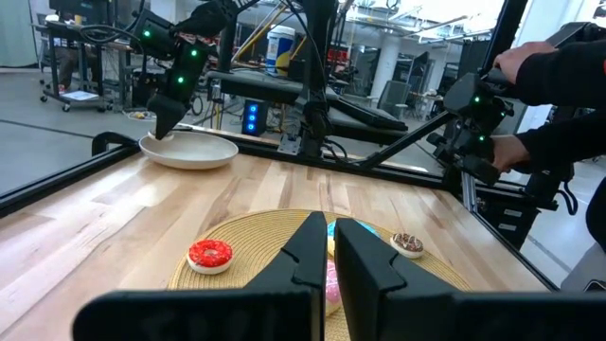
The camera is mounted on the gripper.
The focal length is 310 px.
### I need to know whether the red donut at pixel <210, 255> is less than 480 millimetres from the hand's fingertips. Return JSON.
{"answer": true}

